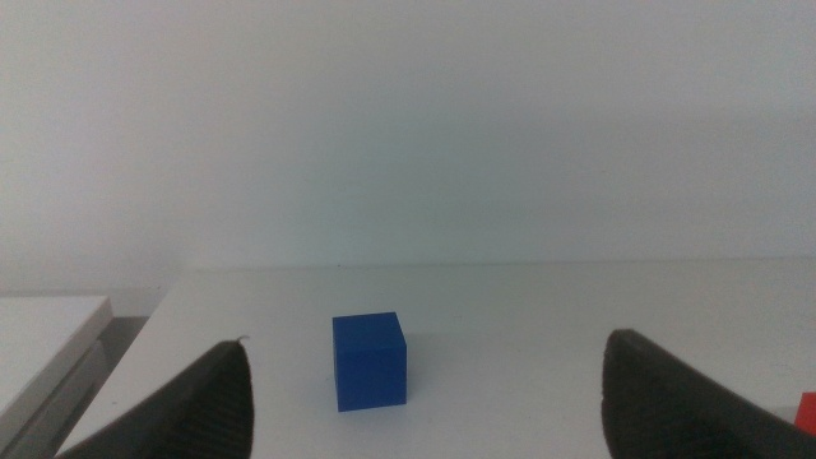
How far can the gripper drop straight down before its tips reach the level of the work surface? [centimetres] 21.2
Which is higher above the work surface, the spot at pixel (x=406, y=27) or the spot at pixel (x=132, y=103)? spot at pixel (x=406, y=27)
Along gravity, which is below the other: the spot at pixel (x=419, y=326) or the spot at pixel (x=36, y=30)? spot at pixel (x=419, y=326)
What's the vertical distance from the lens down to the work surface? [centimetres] 28.5
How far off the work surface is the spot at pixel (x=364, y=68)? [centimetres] 21.7
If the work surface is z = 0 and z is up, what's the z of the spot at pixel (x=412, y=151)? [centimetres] 13.3
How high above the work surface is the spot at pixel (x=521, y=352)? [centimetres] 0.0
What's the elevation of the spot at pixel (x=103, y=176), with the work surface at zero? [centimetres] 10.8
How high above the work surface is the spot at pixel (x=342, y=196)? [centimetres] 8.4
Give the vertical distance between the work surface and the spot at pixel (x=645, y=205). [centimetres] 6.8
